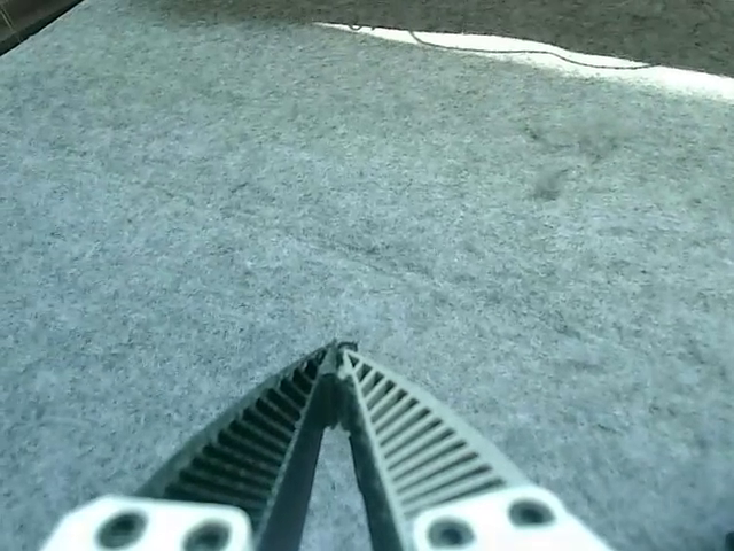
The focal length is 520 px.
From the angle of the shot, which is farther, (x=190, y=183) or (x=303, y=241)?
(x=190, y=183)

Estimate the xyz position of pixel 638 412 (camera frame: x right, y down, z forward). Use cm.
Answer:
(10.0, 5.1, 19.2)

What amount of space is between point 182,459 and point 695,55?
0.370 m

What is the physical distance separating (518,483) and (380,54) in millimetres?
328

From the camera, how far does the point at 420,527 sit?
0.239ft

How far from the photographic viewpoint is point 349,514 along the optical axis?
0.180m

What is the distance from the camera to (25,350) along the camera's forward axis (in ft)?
0.770

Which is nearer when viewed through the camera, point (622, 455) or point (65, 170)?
point (622, 455)

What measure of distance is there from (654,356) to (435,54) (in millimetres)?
239

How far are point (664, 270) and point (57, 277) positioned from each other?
0.287m

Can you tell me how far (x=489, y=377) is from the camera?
206 mm

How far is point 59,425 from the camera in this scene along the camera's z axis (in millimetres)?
211

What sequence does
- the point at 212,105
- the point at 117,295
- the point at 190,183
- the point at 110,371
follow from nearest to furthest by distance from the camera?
the point at 110,371 < the point at 117,295 < the point at 190,183 < the point at 212,105

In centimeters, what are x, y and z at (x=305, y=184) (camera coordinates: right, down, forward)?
(-3.4, -4.9, 28.3)

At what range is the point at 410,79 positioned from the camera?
0.333 metres

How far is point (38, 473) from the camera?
20.0 centimetres

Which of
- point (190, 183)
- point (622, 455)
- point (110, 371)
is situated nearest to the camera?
point (622, 455)

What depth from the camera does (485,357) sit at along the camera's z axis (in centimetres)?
21.1

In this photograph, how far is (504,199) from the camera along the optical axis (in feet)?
0.861

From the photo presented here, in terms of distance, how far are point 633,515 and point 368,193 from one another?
18.2 centimetres

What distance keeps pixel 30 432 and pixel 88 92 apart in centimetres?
24.9

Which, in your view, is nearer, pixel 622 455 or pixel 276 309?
pixel 622 455

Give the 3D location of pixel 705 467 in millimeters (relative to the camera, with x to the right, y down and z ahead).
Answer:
(117, 67, 178)
